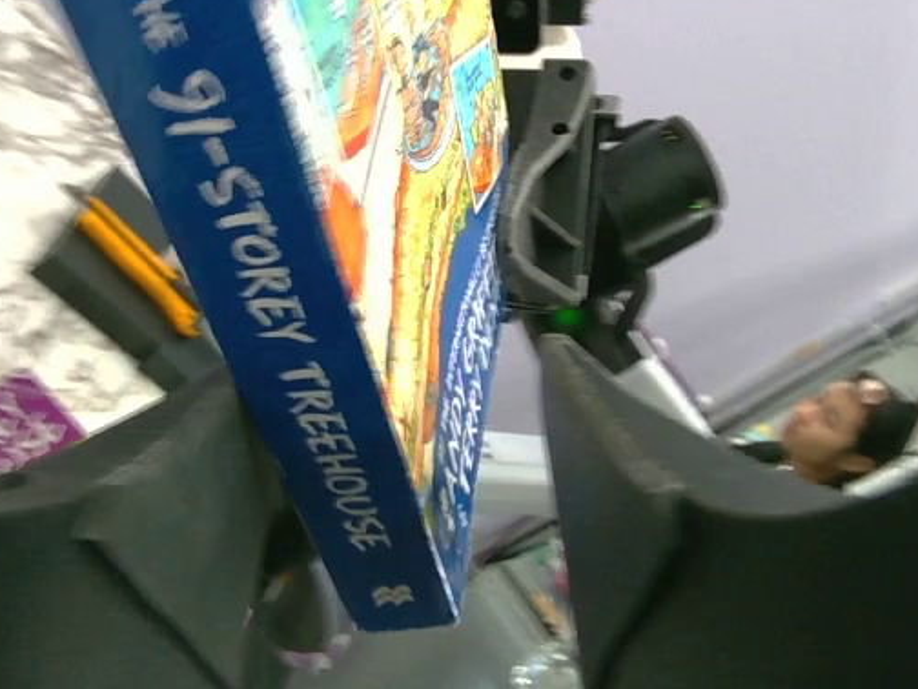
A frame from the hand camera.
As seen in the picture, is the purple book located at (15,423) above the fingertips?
No.
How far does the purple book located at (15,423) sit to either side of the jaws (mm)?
Approximately 223 millimeters to the left.
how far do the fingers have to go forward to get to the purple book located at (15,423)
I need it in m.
0.095 meters from the fingertips.
